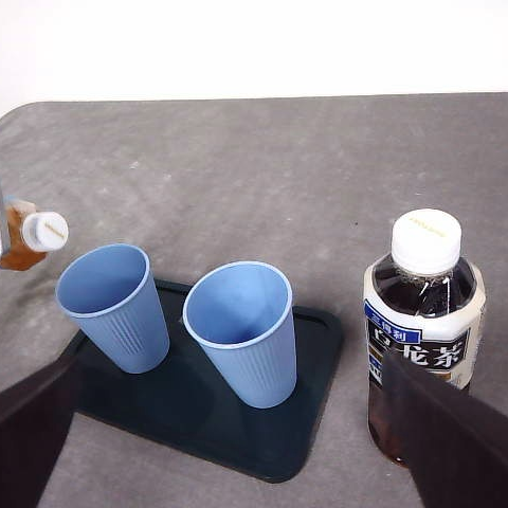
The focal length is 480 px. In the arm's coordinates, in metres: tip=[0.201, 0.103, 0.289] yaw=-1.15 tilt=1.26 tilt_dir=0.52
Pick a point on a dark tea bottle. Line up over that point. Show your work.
Dark tea bottle: at (423, 329)
Spot straight below the gripper: below the picture
Error right in the picture ≈ 0.069 m
Error up in the picture ≈ 0.082 m
Picture right, in the arm's axes = (cos(yaw), sin(yaw)) = (cos(-1.15), sin(-1.15)) = (0.408, -0.913)
Picture up, in the arm's axes = (-sin(yaw), cos(yaw)) = (0.913, 0.408)
Move = error right × picture right + error up × picture up = 0.069 × (0.408, -0.913) + 0.082 × (0.913, 0.408) = (0.103, -0.030) m
Target = tip + move = (0.201, 0.103) + (0.103, -0.030) = (0.304, 0.073) m
Length of the move = √(0.103² + (-0.030)²) = 0.107 m
Lined up to begin with (within 0.02 m)? 0.107 ≥ 0.02, so no
